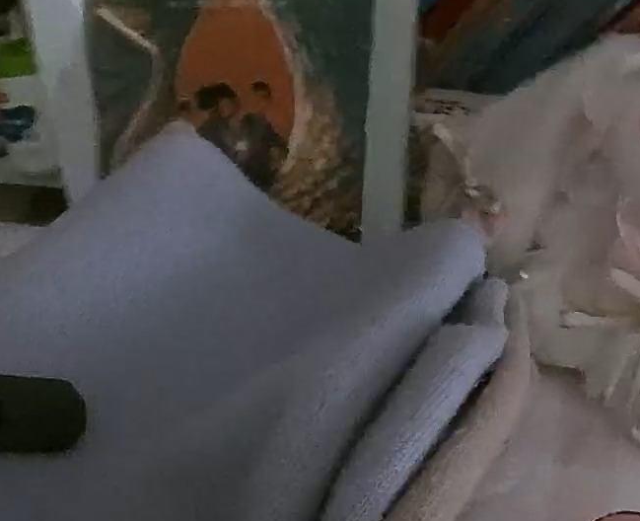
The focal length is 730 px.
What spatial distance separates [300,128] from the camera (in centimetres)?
31.9

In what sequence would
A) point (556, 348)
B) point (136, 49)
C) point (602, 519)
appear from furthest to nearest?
point (136, 49) > point (556, 348) > point (602, 519)

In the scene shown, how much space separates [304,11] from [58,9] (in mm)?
163

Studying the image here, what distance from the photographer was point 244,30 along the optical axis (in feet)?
1.061

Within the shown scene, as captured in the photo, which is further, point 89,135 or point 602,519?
point 89,135

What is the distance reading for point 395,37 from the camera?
1.020 ft

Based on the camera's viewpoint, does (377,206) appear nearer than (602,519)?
No

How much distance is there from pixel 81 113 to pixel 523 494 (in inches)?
12.39

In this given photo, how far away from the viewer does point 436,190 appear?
0.349 m

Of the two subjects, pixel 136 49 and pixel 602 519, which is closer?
pixel 602 519

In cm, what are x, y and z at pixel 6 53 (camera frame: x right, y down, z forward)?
(-23.2, -16.3, 50.9)

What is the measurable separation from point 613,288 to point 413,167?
126 millimetres

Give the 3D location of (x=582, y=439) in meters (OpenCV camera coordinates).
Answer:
(0.105, 0.068, 0.273)

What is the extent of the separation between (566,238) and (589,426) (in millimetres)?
76

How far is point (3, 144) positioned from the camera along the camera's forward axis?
577 millimetres

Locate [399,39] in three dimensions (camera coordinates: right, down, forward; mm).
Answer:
(35, -98, 314)

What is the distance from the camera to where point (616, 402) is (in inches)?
10.78

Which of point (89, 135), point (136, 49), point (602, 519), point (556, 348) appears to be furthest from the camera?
point (89, 135)

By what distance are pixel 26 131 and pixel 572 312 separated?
412mm

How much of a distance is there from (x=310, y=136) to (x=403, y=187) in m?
0.054

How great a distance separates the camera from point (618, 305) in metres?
0.270

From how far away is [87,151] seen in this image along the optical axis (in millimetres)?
419

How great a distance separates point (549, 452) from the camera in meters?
0.269
